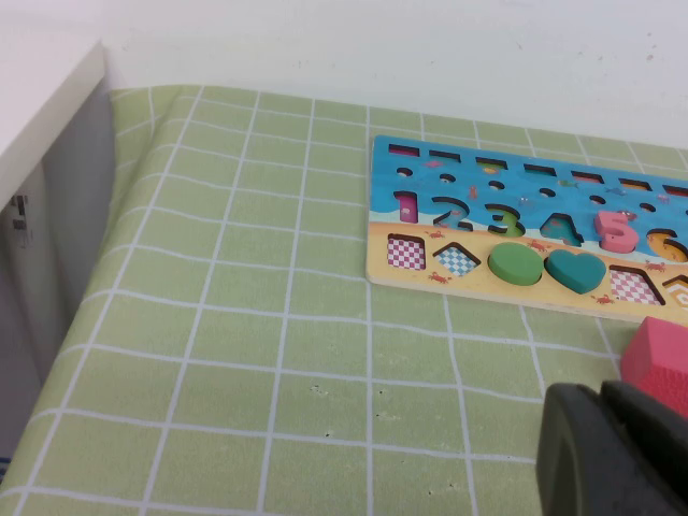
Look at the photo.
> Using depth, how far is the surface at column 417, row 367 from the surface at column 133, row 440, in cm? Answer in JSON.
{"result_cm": 15.0}
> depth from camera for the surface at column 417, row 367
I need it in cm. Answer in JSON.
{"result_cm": 35.9}
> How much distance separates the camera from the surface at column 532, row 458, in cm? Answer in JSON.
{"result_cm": 32.1}
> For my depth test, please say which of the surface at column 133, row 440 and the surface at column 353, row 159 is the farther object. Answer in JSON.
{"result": "surface at column 353, row 159"}
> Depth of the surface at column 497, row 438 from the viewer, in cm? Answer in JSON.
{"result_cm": 32.8}
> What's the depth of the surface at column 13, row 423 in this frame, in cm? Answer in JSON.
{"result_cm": 76.5}
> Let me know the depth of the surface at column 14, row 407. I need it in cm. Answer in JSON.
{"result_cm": 75.0}
